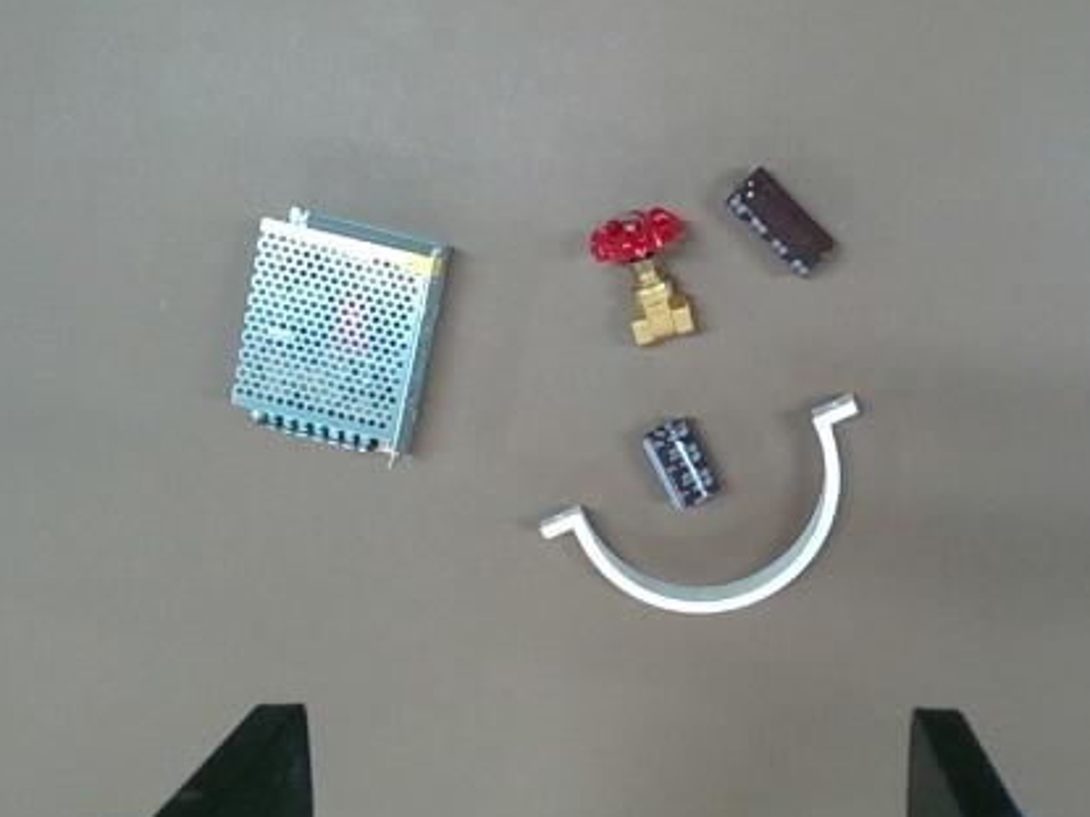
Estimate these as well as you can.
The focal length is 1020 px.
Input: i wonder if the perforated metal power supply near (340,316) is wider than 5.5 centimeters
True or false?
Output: true
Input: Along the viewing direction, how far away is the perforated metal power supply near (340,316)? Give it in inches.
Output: 22.6 inches
